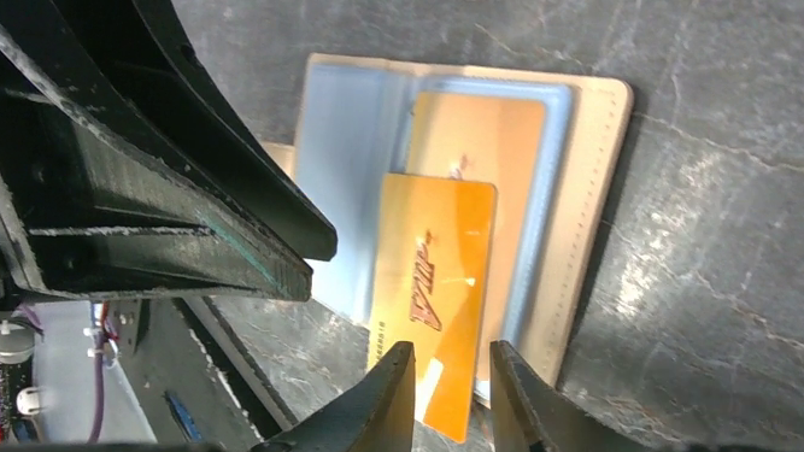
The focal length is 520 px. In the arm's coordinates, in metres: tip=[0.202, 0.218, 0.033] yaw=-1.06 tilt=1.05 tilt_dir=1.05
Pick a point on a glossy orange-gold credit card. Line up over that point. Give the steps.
Glossy orange-gold credit card: pixel (435, 210)
Spot straight below the gripper: (508, 341)
Offset right in the picture ≈ -0.023 m
Offset up in the picture ≈ 0.043 m
Picture right, in the arm's axes = (cos(yaw), sin(yaw)) = (cos(-1.06), sin(-1.06)) = (0.489, -0.872)
Picture up, in the arm's axes = (-sin(yaw), cos(yaw)) = (0.872, 0.489)
Move = offset right × picture right + offset up × picture up = -0.023 × (0.489, -0.872) + 0.043 × (0.872, 0.489) = (0.026, 0.041) m
Goal = tip + move = (0.202, 0.218) + (0.026, 0.041) = (0.228, 0.259) m
Length of the move = √(0.026² + 0.041²) = 0.049 m
Lined up before moving (within 0.02 m)? 0.049 ≥ 0.02, so no
